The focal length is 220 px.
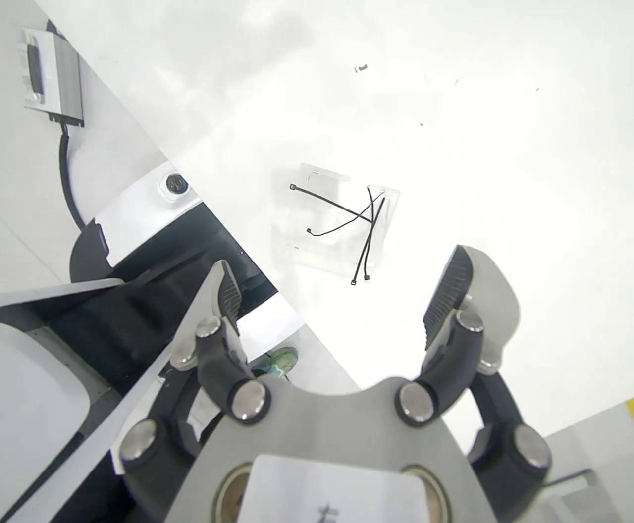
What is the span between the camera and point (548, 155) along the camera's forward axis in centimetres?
22.3

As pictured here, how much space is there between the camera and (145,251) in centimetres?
58.5

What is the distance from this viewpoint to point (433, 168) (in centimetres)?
22.9

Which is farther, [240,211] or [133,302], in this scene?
[133,302]

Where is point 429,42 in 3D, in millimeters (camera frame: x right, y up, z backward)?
(86, 186, -203)

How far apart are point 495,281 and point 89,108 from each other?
53.11 inches

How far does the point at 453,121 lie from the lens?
218 mm

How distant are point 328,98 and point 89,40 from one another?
23.0 centimetres

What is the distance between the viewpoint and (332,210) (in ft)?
0.792

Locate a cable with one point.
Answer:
(65,165)

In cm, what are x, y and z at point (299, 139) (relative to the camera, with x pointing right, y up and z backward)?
(-3.7, 10.8, -22.5)

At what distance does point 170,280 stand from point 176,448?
2.111 feet

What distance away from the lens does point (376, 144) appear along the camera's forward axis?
0.225 m

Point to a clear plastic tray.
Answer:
(317, 248)

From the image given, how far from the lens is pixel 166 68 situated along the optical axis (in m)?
0.211

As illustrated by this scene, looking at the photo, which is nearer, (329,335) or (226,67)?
(226,67)

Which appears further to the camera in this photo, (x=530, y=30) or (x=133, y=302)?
(x=133, y=302)

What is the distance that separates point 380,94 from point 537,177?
182 millimetres

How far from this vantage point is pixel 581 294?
256 millimetres

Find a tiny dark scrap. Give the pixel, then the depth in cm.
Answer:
(361,68), 20.9 cm
